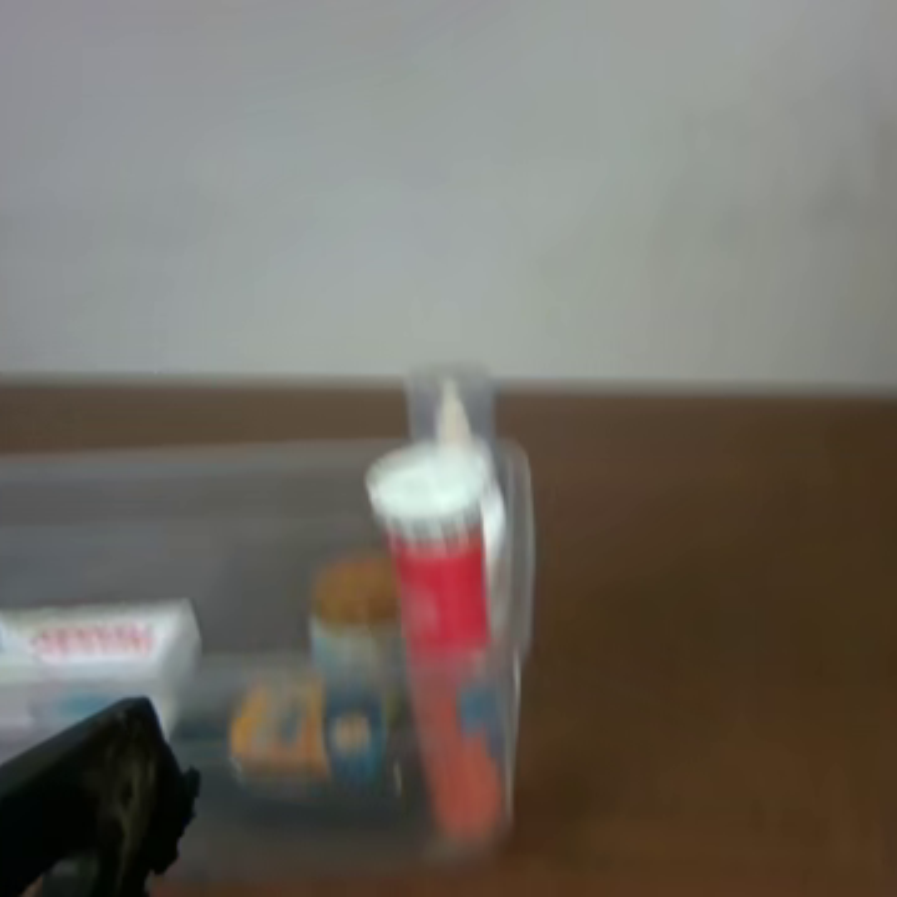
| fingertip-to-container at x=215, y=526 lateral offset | Left 146mm |
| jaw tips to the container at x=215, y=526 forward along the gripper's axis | 226mm |
